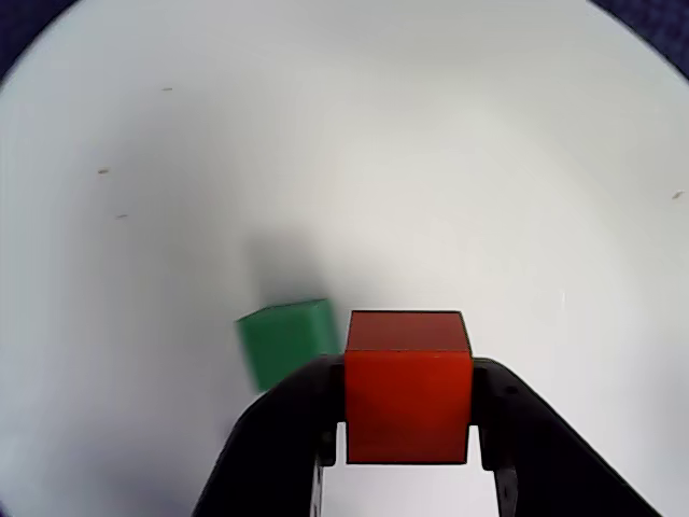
From the viewpoint of this photo, the spot at pixel (269, 143) is 7.0in away.
The depth of the spot at pixel (469, 107) is 6.6in.
The Euclidean distance from the spot at pixel (329, 217) to the spot at pixel (562, 82) measures 3.2in.
The distance from the camera to the spot at pixel (609, 432) is 6.6in.
In camera coordinates, the spot at pixel (492, 88) has a depth of 6.6in.
